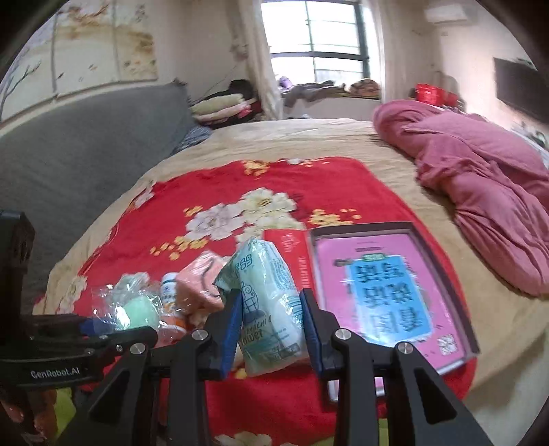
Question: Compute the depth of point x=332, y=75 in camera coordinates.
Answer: 2.63 metres.

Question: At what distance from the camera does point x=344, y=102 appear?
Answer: 2.36 metres.

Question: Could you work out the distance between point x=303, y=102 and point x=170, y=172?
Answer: 2.37 metres.

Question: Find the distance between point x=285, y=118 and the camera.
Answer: 2.42 metres.

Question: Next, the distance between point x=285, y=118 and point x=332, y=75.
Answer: 1.45 metres.

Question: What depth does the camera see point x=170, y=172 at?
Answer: 0.88 metres.

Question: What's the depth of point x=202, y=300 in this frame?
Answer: 0.26 metres.

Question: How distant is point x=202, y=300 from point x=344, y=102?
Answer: 3.11 metres.

